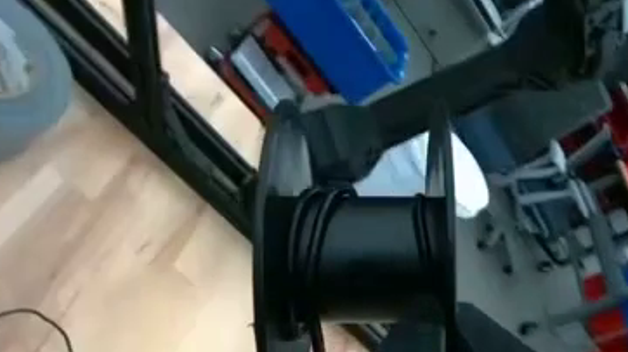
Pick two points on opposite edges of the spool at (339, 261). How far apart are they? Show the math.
Actual size: about 4.1 cm
Opposite edges: (254, 261), (453, 261)
Size in the image = 453 - 254 = 199 px
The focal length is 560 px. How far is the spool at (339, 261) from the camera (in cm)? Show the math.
Distance = focal length * actual size / size in the image = 560 * 4.1 / 199 = 11.5 cm
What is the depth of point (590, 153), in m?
3.75
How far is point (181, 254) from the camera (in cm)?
51.7
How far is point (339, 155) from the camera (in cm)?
53.4
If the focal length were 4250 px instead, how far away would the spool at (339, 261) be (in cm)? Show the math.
Distance = focal length * actual size / size in the image = 4250 * 4.1 / 199 = 87.6 cm
